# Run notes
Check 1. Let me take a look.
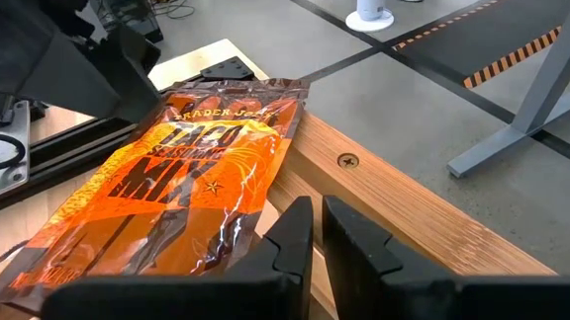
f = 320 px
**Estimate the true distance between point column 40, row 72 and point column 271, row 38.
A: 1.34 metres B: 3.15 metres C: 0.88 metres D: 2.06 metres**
D

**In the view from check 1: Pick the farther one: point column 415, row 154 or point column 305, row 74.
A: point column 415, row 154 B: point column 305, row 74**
B

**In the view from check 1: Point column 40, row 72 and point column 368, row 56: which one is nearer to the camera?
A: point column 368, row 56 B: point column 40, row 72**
B

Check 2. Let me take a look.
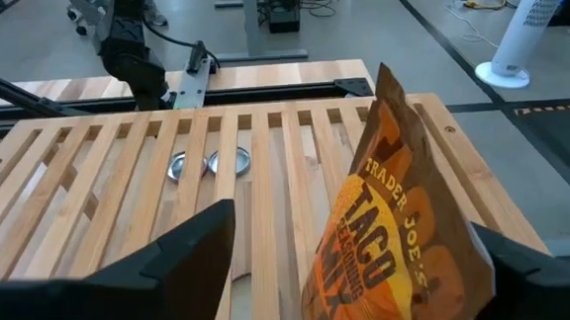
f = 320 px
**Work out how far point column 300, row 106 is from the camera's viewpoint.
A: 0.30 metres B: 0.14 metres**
A

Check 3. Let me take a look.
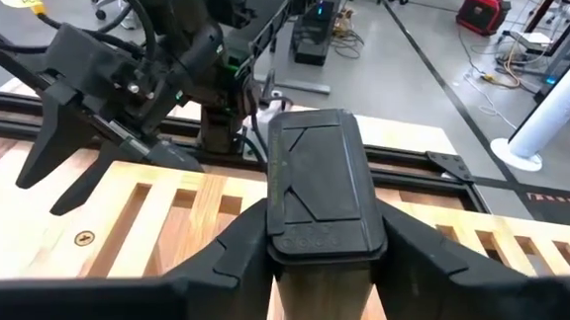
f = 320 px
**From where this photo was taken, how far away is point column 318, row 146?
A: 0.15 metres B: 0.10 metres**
B

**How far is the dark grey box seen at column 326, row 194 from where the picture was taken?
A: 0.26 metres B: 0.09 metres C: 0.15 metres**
B

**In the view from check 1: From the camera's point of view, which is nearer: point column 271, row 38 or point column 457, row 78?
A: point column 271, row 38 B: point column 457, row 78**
B

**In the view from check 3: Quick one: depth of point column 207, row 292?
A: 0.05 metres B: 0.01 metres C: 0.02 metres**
A

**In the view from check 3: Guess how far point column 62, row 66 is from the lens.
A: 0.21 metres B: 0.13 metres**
A

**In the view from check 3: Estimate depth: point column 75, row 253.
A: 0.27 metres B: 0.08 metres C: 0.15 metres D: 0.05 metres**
C

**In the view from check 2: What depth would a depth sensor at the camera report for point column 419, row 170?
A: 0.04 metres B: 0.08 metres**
B

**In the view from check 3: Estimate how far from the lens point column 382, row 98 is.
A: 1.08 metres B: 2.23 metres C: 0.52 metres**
B

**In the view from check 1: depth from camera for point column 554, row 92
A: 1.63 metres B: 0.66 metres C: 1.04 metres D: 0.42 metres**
C

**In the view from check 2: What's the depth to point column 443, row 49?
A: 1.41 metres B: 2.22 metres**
B

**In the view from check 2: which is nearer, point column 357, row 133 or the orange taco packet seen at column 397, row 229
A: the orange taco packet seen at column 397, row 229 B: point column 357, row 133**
A

